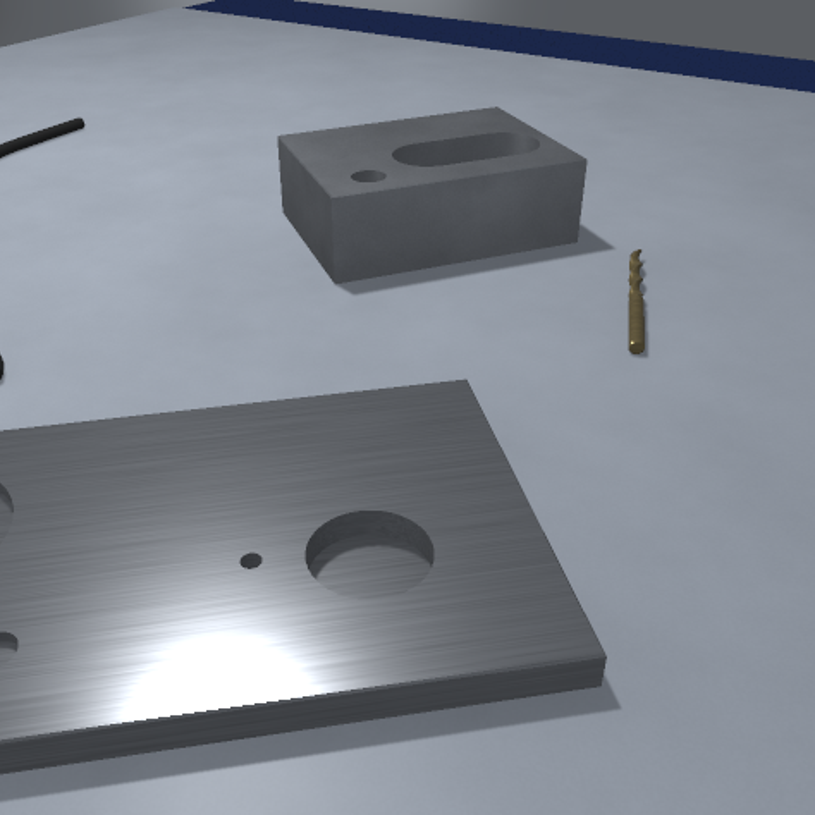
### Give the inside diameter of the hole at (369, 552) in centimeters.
3.0 centimetres.

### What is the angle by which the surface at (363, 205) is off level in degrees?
90°.

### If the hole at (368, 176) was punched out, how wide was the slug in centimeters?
1.4 centimetres.

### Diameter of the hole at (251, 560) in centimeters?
0.5 centimetres.

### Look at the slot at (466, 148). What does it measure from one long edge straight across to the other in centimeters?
3.0 centimetres.

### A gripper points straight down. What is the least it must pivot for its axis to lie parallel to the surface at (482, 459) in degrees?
90°.

